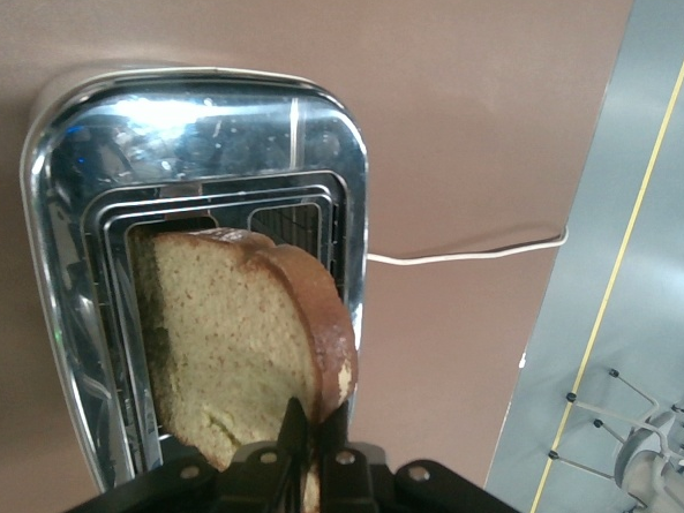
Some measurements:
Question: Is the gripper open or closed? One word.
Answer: Closed

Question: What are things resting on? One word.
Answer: Table

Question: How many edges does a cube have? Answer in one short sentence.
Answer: A cube has twelve edges.

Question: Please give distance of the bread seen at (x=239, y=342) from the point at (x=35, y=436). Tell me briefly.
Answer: The estimated distance from the point at (x=35, y=436) to the bread seen at (x=239, y=342) is 32.0 centimetres.

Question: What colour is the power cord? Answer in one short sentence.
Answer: The power cord is white.

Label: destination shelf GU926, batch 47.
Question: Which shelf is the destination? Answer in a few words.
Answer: Shelf GU926

